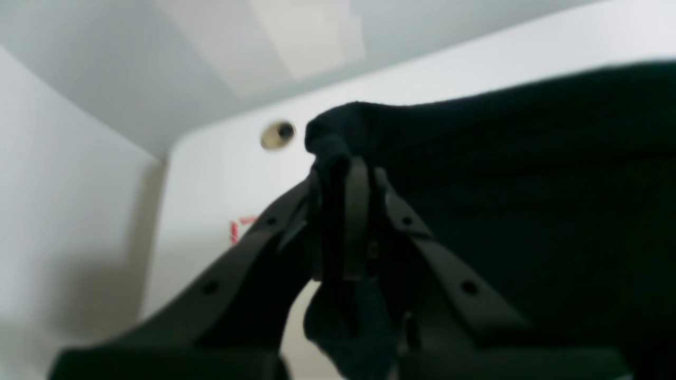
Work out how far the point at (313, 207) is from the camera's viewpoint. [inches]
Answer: 3.7 inches
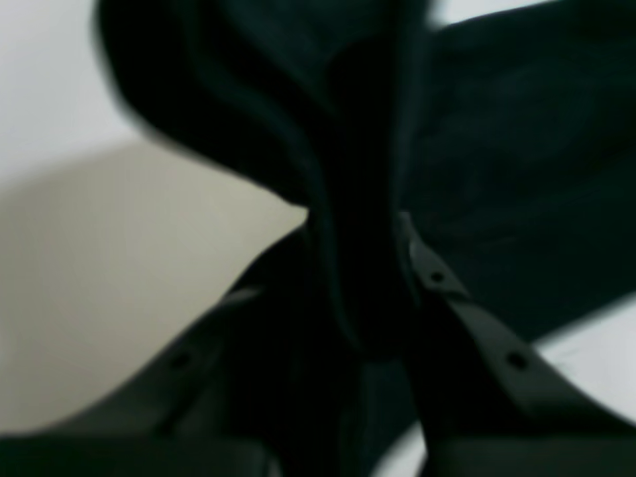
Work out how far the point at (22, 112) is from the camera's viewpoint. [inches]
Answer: 8.8 inches
